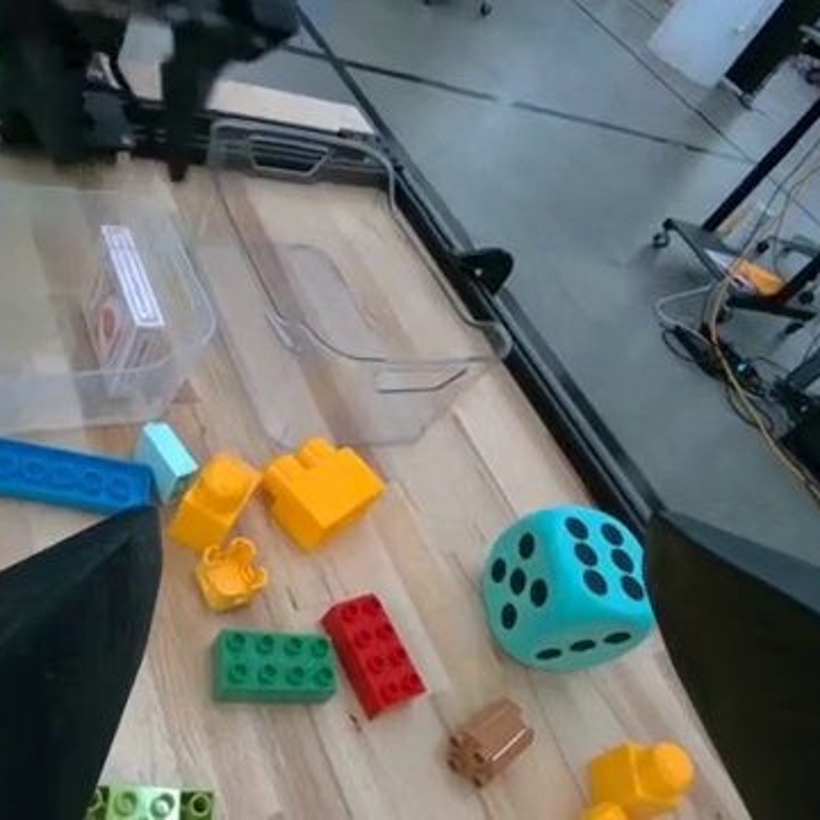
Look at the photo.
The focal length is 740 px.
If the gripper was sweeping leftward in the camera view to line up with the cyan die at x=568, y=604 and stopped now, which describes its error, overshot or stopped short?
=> Overshot
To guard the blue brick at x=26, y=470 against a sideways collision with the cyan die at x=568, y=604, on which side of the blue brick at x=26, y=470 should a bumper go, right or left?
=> Right
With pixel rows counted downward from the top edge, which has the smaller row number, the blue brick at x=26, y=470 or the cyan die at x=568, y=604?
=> The blue brick
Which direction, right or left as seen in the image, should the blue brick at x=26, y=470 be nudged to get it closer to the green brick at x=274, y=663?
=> Right
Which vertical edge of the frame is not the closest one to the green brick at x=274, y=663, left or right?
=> Right
